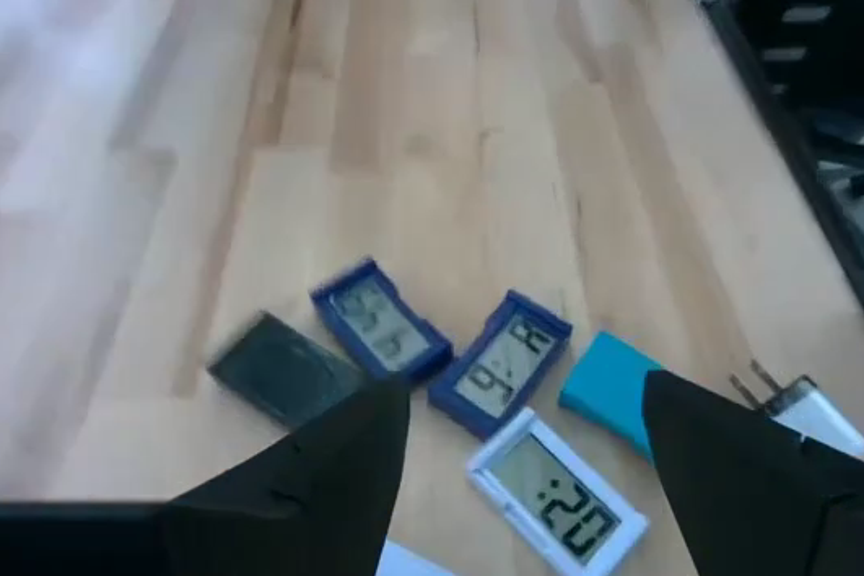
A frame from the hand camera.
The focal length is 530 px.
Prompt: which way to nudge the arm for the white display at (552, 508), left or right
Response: Right

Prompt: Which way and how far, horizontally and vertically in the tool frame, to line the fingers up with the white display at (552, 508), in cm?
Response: 1.5 centimeters right / 8.3 centimeters down

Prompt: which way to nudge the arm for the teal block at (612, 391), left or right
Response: Right

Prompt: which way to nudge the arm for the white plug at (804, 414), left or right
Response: Right

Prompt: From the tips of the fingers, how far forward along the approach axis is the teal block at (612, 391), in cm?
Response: About 9.3 centimeters

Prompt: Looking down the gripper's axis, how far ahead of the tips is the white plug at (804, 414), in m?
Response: About 0.077 meters

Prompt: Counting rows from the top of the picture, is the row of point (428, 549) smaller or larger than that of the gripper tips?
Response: Larger

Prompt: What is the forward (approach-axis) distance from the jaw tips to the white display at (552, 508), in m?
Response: About 0.058 meters

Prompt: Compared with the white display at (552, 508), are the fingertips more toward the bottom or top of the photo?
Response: Top

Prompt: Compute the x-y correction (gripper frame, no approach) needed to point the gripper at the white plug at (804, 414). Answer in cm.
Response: 11.3 centimeters right / 5.5 centimeters down

